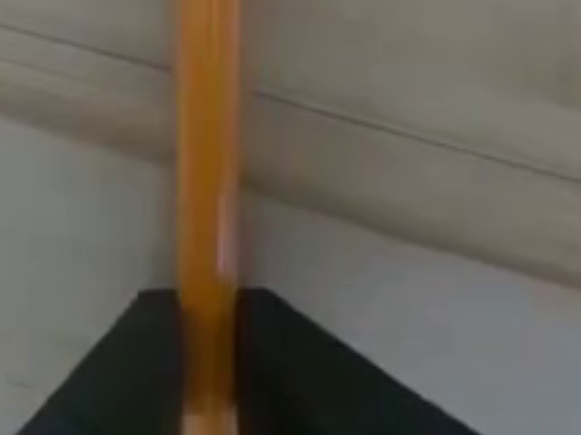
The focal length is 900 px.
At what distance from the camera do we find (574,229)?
0.110m

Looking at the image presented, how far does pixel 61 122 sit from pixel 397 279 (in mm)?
43

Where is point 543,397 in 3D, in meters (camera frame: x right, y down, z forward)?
(0.029, 0.021, 0.116)

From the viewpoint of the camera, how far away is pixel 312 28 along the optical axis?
98 mm

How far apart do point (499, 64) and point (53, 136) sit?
5.0cm

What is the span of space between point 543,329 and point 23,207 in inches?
2.46

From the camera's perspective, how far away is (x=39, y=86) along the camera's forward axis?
0.096 m

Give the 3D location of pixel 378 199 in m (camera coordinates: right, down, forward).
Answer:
(0.009, -0.002, 0.105)

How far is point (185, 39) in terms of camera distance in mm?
95

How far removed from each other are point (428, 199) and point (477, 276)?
11 mm

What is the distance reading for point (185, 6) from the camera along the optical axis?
0.308 ft

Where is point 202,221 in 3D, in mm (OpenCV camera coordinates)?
(-10, 0, 100)

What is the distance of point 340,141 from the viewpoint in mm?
102

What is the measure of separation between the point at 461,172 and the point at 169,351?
0.040 meters

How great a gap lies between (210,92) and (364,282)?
29 mm

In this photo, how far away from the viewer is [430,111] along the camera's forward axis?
0.103 meters

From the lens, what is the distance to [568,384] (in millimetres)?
116

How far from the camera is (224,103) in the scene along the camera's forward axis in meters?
0.097
